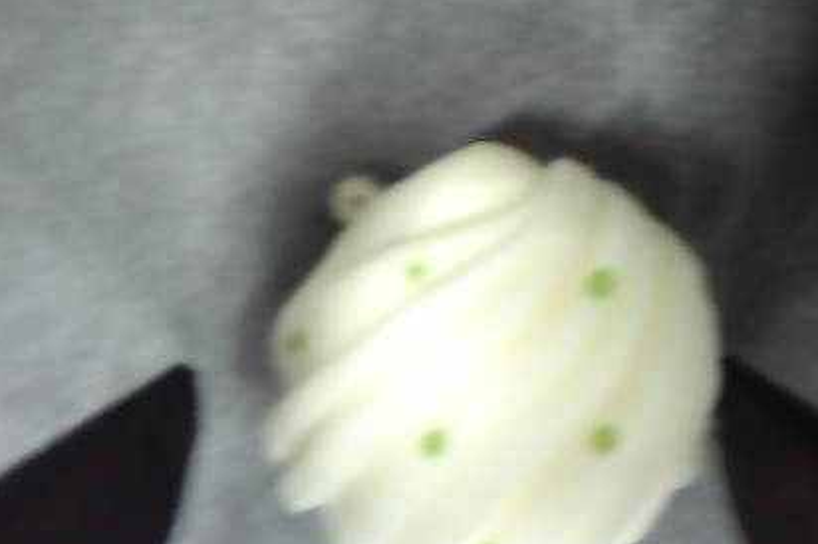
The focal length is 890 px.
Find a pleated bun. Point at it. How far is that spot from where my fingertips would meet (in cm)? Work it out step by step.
Where the fingertips would meet: pixel (459, 393), depth: about 12.3 cm
Pleated bun: pixel (497, 370), depth: about 9.8 cm
Ahead = object depth - fingertip depth = 9.8 - 12.3 = -2.5 cm
Right of the fingertips: about 0.4 cm
Down from the fingertips: about -0.8 cm
Distance = sqrt(ahead^2 + right^2 + down^2) = sqrt((-2.5)^2 + 0.4^2 + (-0.8)^2) = 2.7 cm
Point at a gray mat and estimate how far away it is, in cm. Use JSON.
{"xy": [102, 2], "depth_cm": 12.2}
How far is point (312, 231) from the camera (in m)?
0.126
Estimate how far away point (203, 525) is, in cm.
13.5
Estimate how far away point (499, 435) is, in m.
0.098
